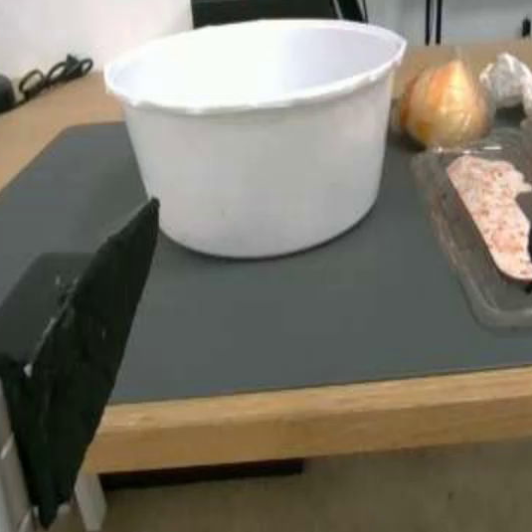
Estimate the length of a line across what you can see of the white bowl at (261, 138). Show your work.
Physical span ~ 17.2 cm
Opposite edges: (136, 154), (386, 123)
Span in pixels = sqrt((386 - 136)**2 + (154 - 123)**2) = 252 px
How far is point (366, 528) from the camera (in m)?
1.055
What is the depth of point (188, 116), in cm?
28.2
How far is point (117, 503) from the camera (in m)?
1.133
